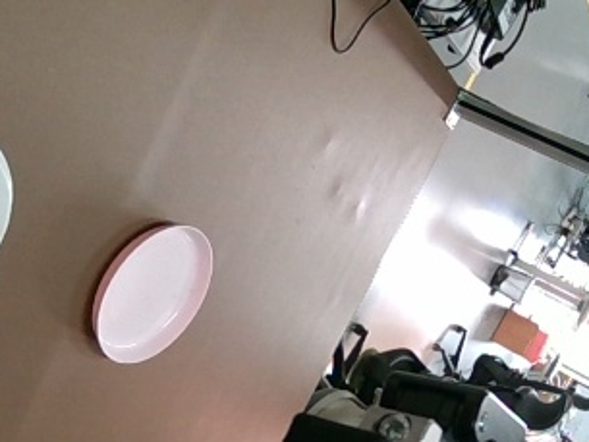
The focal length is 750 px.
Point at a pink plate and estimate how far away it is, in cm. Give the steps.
Location: (149, 298)
Edge pixels: (108, 356), (194, 228)
Size in pixels = sqrt((194 - 108)**2 + (356 - 228)**2) = 154 px
Actual size ~ 18.3 cm
Distance = focal length * actual size / size in pixels = 750 * 18.3 / 154 = 89.1 cm
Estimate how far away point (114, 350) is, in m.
0.881
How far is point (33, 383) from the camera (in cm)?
81.3
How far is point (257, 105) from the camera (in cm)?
92.4
